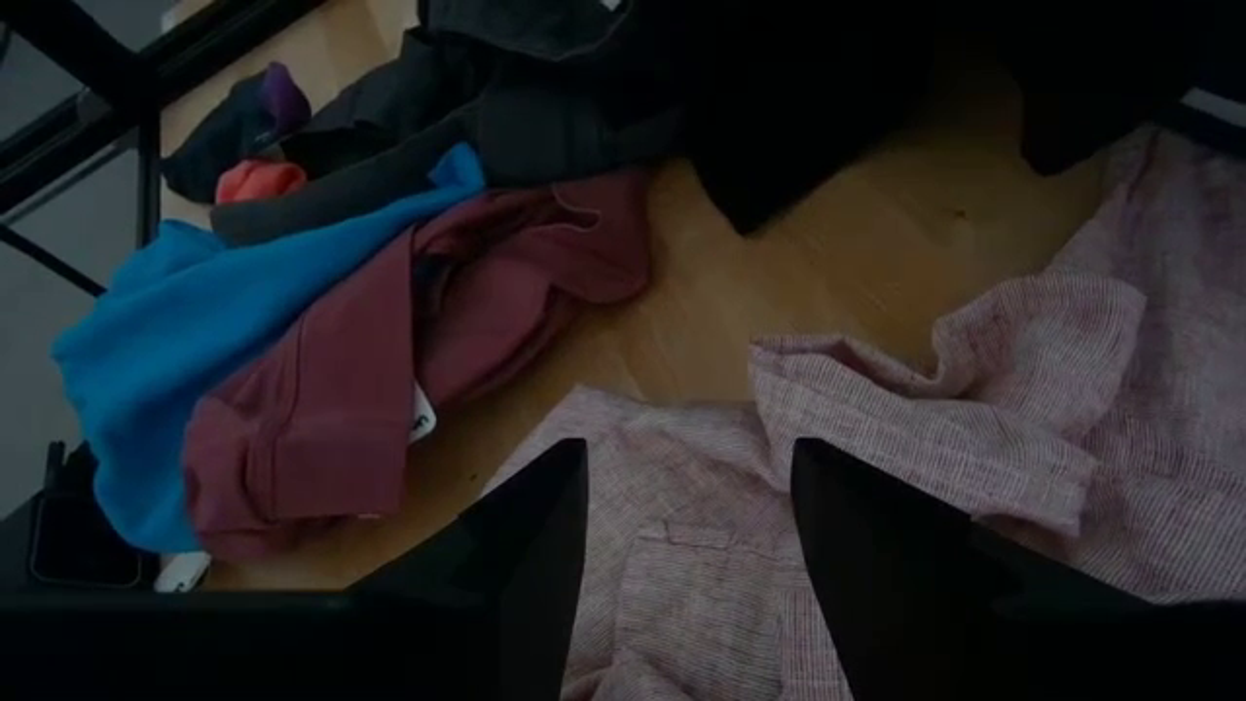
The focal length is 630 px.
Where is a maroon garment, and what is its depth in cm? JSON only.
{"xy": [300, 427], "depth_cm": 22.6}
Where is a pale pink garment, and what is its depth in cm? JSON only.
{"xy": [1071, 427], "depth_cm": 16.9}
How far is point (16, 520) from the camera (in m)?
0.271
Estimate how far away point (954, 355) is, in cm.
19.2
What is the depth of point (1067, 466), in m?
0.150
